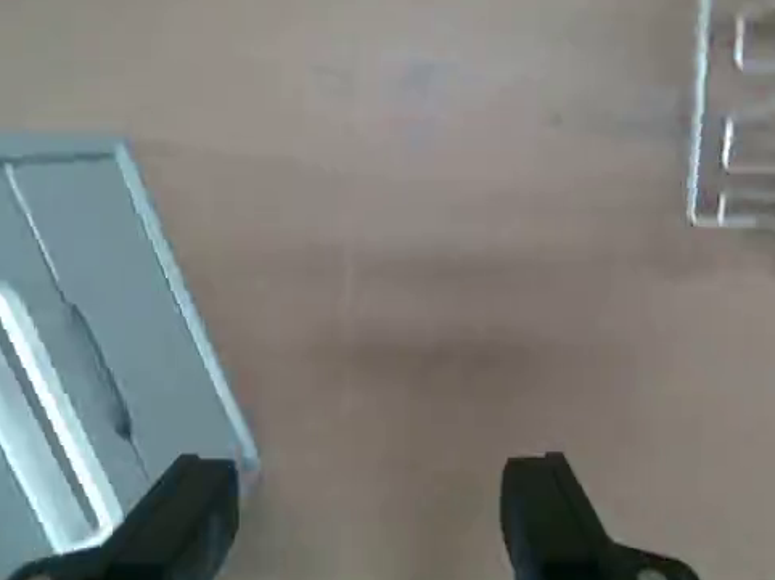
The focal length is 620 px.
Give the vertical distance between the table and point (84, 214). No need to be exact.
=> About 99 millimeters
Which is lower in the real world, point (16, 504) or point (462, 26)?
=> Point (462, 26)
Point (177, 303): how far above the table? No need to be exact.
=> About 17 millimeters
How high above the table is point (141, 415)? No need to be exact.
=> About 138 millimeters
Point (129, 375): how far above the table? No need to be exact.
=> About 130 millimeters
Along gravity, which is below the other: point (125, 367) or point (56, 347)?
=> Point (125, 367)
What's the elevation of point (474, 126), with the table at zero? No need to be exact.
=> About 0 millimeters
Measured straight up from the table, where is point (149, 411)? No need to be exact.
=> About 125 millimeters
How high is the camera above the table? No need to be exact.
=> About 572 millimeters
